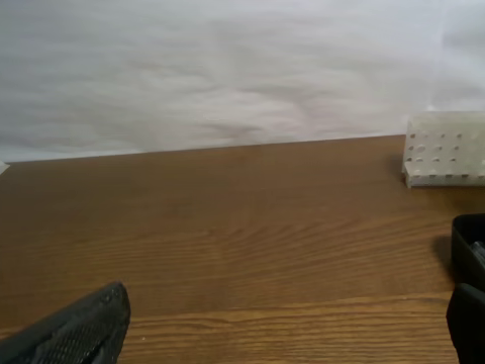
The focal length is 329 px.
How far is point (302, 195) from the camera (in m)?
0.473
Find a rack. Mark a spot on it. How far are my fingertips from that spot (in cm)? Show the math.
Where the fingertips would meet: pixel (286, 304), depth ≈ 9.6 cm
Rack: pixel (470, 152), depth ≈ 44.9 cm
Ahead = object depth - fingertip depth = 44.9 - 9.6 = 35.3 cm
Right of the fingertips ≈ 25.5 cm
Down from the fingertips ≈ -7.8 cm
Total distance = sqrt(ahead^2 + right^2 + down^2) = sqrt(35.3^2 + 25.5^2 + (-7.8)^2) = 44.2 cm
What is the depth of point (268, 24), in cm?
53.5
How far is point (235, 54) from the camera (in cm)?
55.6
